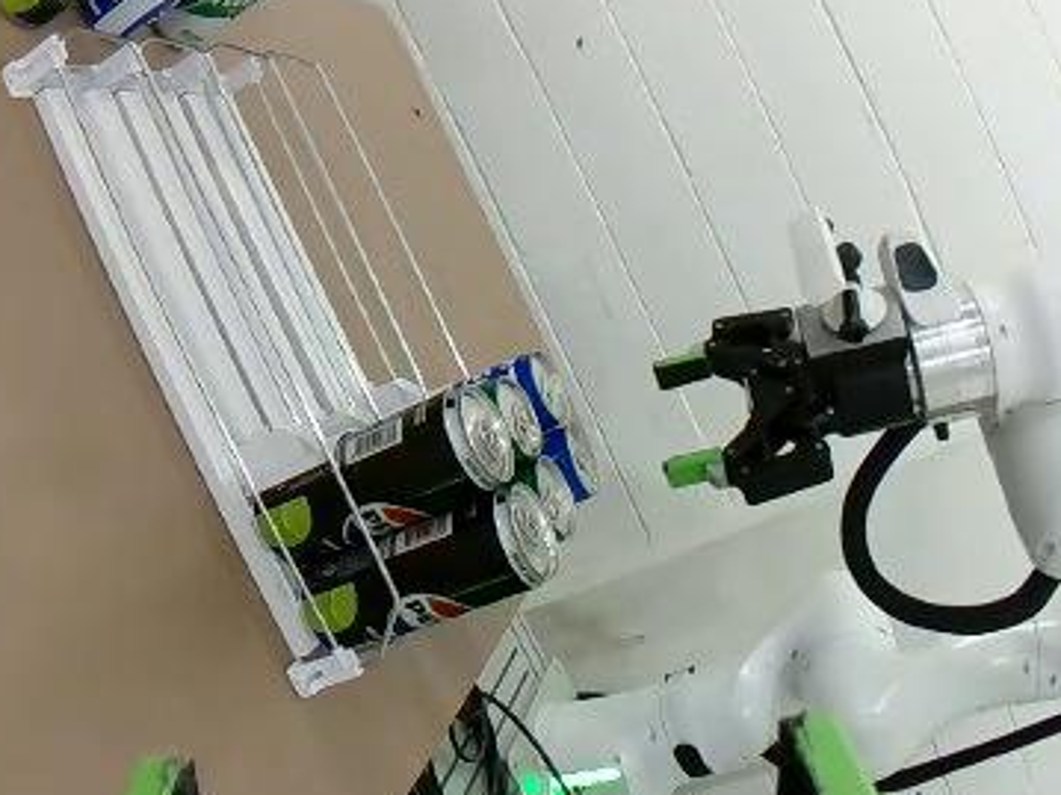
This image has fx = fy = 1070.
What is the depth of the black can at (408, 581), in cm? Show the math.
Physical size ≈ 14.2 cm
Edges: (305, 622), (551, 526)
Size in the image = sqrt((551 - 305)^2 + (622 - 526)^2) = 264 px
Depth = focal length * physical size / size in the image = 1070 * 14.2 / 264 = 57.6 cm
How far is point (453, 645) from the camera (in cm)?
74.1
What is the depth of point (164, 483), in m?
0.522
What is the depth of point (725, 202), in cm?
201.6
